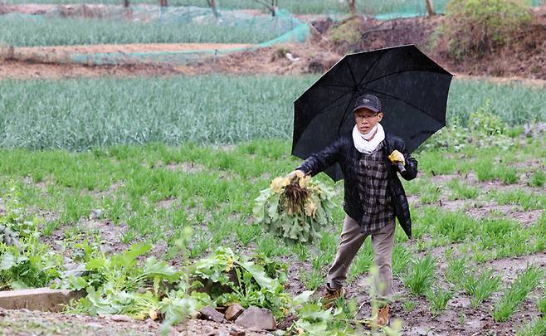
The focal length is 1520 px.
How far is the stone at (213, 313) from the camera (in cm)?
782.4
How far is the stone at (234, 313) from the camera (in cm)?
814.8
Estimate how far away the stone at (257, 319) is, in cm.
805.5
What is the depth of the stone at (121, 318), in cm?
711.7
